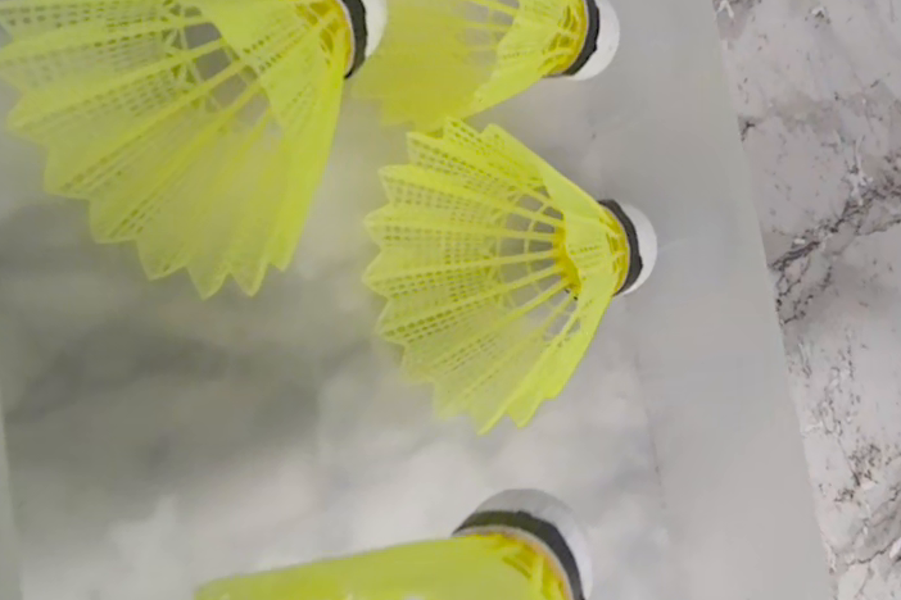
Find the true width of the neon yellow shuttlecock seen at (502, 266). Give it in cm.
5.8cm
Say the depth of the neon yellow shuttlecock seen at (502, 266). Give it in cm.
21.1cm
